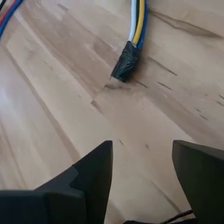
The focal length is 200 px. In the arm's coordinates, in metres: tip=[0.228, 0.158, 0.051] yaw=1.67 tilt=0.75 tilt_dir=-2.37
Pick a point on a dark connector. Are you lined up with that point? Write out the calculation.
Dark connector: pixel (126, 62)
Spot straight below the gripper: (175, 149)
Offset right in the picture ≈ -0.039 m
Offset up in the picture ≈ 0.080 m
Picture right, in the arm's axes = (cos(yaw), sin(yaw)) = (cos(1.67), sin(1.67)) = (-0.099, 0.995)
Picture up, in the arm's axes = (-sin(yaw), cos(yaw)) = (-0.995, -0.099)
Move = offset right × picture right + offset up × picture up = -0.039 × (-0.099, 0.995) + 0.080 × (-0.995, -0.099) = (-0.076, -0.047) m
Goal = tip + move = (0.228, 0.158) + (-0.076, -0.047) = (0.152, 0.111) m
Length of the move = √((-0.076)² + (-0.047)²) = 0.089 m
Lined up (within 0.02 m)? 0.089 ≥ 0.02, so no
